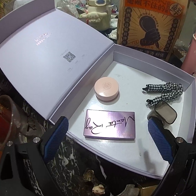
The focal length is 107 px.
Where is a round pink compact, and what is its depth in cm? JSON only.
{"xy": [106, 90], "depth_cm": 21.0}
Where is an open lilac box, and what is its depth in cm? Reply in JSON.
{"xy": [192, 109], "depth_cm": 16.0}
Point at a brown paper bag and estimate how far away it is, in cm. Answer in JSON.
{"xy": [151, 19], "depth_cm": 18.5}
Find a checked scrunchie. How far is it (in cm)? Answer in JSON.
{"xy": [169, 96], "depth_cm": 20.1}
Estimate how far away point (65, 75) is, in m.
0.174
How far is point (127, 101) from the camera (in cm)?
22.0
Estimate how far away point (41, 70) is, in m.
0.160
